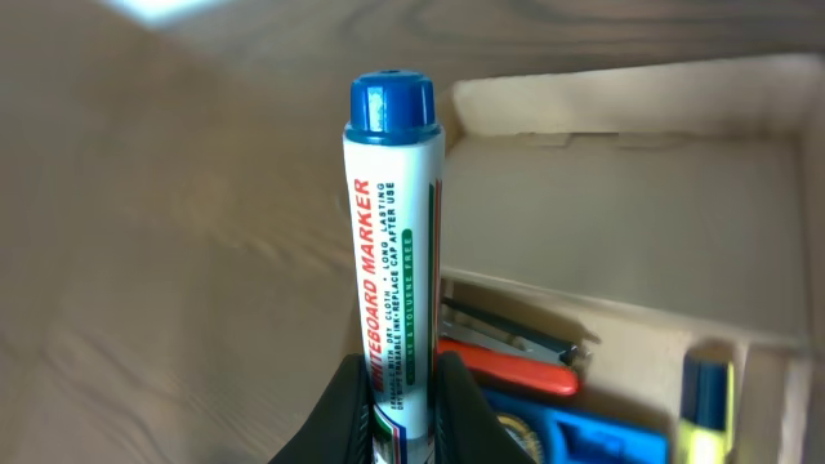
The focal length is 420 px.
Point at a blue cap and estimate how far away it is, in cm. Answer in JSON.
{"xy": [391, 94], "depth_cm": 5.8}
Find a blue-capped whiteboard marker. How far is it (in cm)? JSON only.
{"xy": [393, 133], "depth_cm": 6.0}
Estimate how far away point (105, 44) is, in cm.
84.0
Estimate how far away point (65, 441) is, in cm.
59.0
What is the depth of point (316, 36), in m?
0.471
